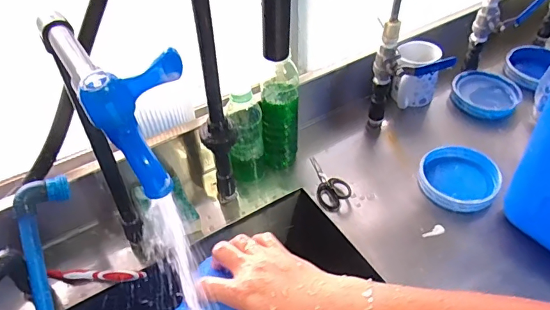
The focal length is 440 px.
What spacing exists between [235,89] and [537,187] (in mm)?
525

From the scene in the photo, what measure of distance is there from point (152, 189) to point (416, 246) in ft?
1.501

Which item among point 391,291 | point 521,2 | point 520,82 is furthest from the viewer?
point 521,2

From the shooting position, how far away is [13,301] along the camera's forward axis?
0.685 m

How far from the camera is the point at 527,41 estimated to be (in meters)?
0.985

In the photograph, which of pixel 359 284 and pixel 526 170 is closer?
pixel 359 284

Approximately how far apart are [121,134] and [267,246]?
210 mm

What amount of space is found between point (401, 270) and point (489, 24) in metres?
0.493

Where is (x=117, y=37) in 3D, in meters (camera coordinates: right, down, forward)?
(-0.230, -0.171, 0.649)

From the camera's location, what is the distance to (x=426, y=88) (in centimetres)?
82.8

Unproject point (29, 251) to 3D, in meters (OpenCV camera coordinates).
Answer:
(-0.311, 0.122, 0.564)

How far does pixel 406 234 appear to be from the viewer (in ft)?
2.132

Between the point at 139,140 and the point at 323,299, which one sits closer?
the point at 139,140

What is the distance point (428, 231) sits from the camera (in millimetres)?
656

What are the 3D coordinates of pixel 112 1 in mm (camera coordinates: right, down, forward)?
(-229, -217, 629)

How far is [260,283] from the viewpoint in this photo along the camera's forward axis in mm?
396

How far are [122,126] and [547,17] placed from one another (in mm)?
990

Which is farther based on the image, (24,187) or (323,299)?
(24,187)

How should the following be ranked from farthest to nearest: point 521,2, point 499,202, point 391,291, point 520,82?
1. point 521,2
2. point 520,82
3. point 499,202
4. point 391,291

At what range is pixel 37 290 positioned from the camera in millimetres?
561

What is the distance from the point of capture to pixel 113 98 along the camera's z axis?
0.273 metres

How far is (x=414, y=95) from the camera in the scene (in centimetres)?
83.0

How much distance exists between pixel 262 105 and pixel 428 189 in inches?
11.32
